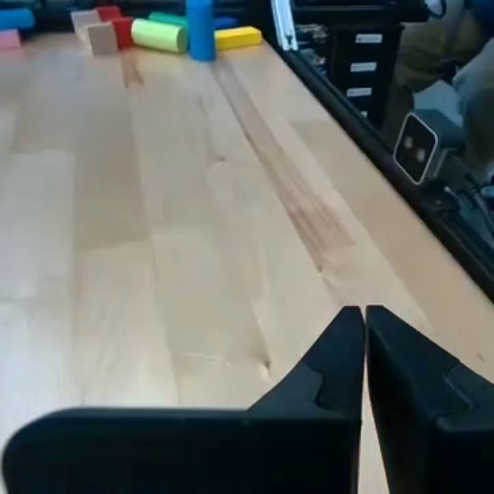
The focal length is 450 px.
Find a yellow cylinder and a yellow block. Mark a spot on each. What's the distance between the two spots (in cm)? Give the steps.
Yellow cylinder: pixel (155, 34), depth ~ 50.9 cm
Yellow block: pixel (240, 36), depth ~ 54.7 cm
Difference in the image plane ~ 9.4 cm
Depth difference = 54.7 - 50.9 = 3.8 cm
Total distance = sqrt(difference in the image plane**2 + depth difference**2) = sqrt(9.4**2 + 3.8**2) = 10.1 cm
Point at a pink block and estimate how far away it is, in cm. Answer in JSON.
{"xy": [2, 40], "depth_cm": 49.0}
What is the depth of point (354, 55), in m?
0.693
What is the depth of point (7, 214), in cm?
28.8
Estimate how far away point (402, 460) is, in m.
0.073
